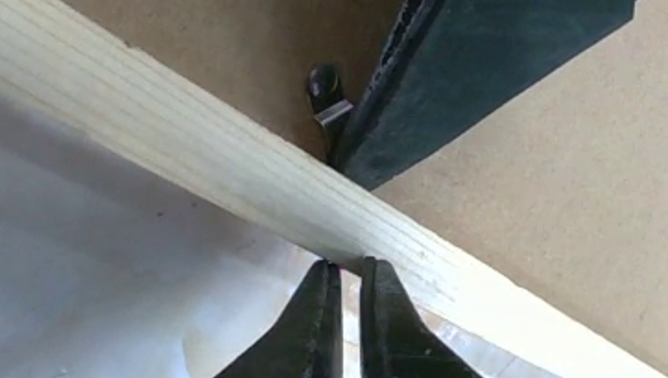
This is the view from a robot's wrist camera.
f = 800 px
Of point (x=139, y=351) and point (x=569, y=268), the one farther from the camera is point (x=569, y=268).
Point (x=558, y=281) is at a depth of 20.8 centimetres.
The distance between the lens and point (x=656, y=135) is 21.7 centimetres.
